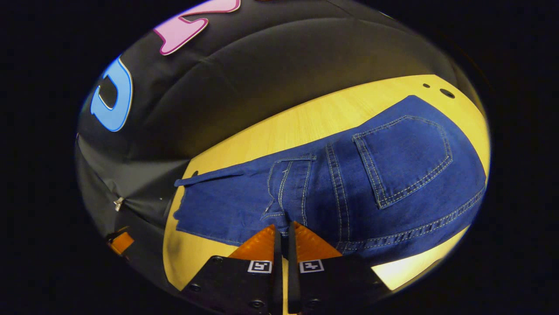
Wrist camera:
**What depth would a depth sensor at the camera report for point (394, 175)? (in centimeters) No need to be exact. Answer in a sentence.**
The photo places point (394, 175) at a depth of 11 centimeters.

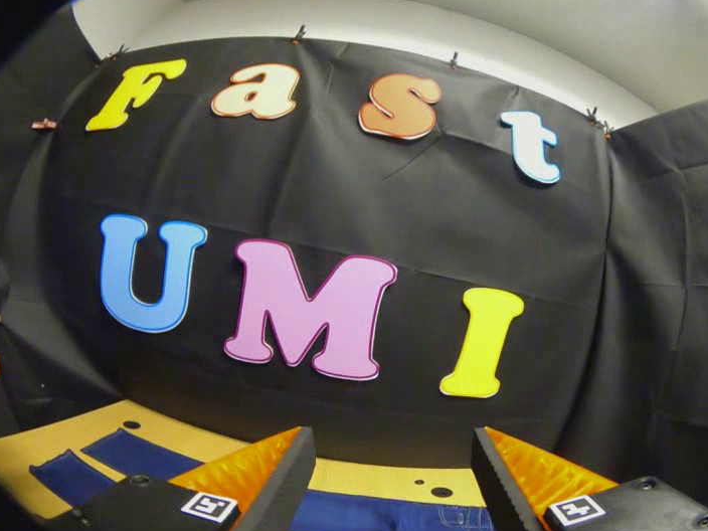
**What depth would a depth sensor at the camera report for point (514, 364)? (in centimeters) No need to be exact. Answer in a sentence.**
The photo places point (514, 364) at a depth of 66 centimeters.

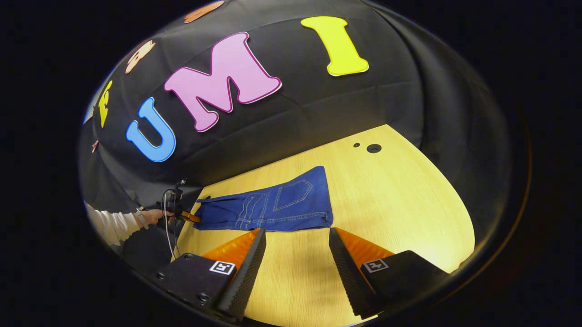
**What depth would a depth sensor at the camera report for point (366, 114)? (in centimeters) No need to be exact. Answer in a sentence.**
The photo places point (366, 114) at a depth of 49 centimeters.

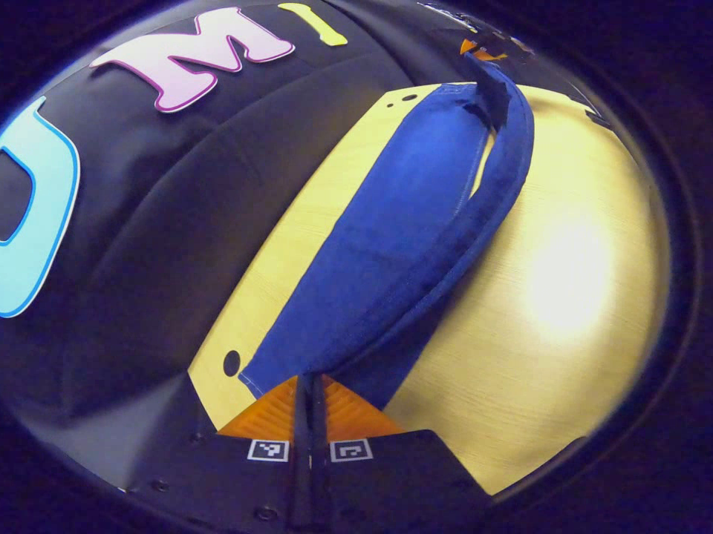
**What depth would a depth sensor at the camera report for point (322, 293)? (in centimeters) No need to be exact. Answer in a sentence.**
The photo places point (322, 293) at a depth of 31 centimeters.

